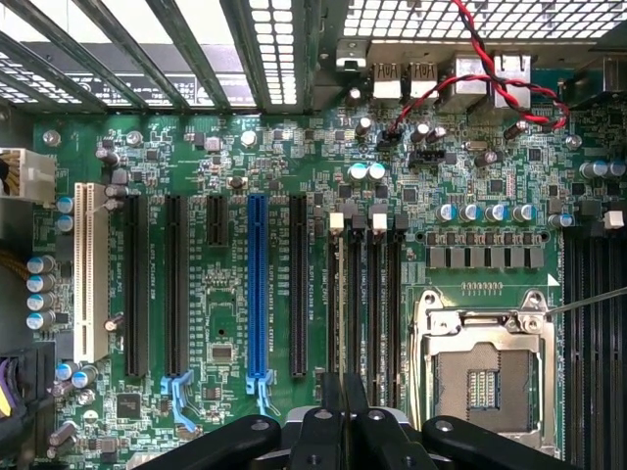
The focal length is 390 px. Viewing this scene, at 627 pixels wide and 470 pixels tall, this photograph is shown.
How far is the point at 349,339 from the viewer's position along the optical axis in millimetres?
197

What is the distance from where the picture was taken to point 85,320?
182mm

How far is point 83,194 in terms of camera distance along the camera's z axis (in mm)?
182

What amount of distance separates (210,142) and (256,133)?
2.4cm

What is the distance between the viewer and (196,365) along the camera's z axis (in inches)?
7.75

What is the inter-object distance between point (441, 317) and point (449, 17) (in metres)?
0.136

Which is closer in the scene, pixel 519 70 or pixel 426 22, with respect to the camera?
pixel 426 22

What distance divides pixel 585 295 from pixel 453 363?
7.9cm

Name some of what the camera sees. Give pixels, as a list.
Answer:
- ram (341, 321)

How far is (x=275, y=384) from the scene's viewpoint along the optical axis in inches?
7.79

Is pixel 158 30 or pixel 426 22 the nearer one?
pixel 426 22

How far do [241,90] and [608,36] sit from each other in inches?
6.58

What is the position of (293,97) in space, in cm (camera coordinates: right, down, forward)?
(-0.9, -6.6, 17.9)

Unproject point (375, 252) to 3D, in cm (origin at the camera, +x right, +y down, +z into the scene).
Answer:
(3.2, 0.6, 19.8)

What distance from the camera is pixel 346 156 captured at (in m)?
0.200

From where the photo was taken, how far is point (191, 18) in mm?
214

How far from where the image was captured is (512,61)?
17.1 centimetres

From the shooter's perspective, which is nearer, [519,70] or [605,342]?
[519,70]
